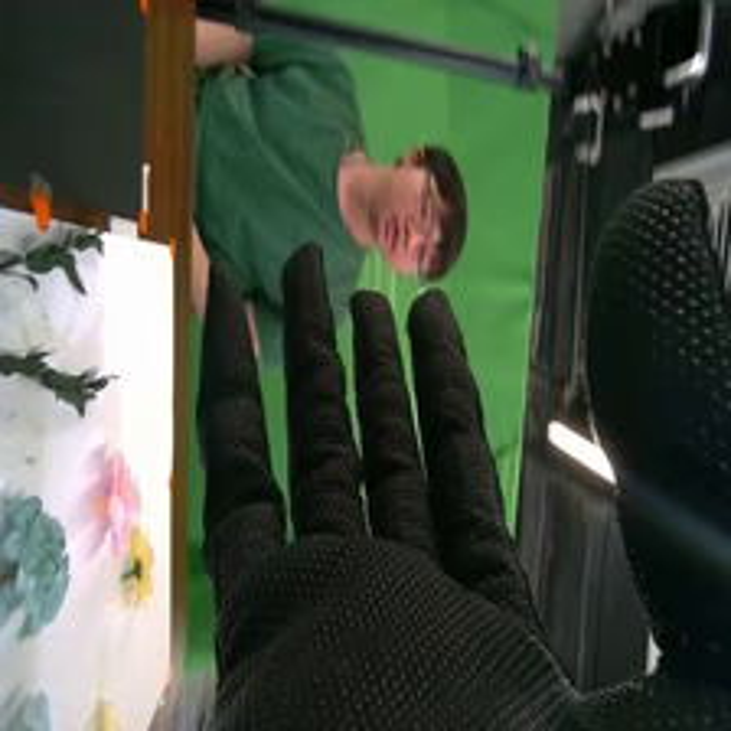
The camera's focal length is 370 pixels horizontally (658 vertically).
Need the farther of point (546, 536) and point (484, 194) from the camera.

Point (546, 536)

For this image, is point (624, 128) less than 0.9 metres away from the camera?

No

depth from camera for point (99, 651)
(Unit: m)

0.29 metres

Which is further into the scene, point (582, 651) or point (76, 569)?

Point (582, 651)

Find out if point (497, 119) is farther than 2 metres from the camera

No

